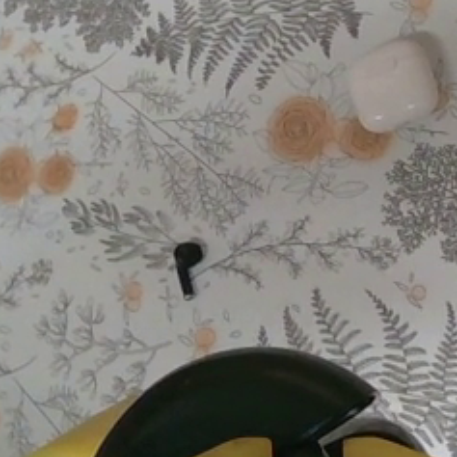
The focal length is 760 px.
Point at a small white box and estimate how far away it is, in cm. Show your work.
Location: (392, 81)
Endpoints: (354, 103), (431, 67)
Apparent span = √((431 − 354)² + (103 − 67)²) = 85 px
Physical span ≈ 4.4 cm
Depth = focal length × physical span / apparent span = 760 × 4.4 / 85 = 39.3 cm
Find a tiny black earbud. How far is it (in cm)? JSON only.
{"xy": [189, 255], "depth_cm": 43.6}
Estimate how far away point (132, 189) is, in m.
0.472
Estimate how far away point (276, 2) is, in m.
0.460
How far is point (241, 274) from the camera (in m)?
0.427
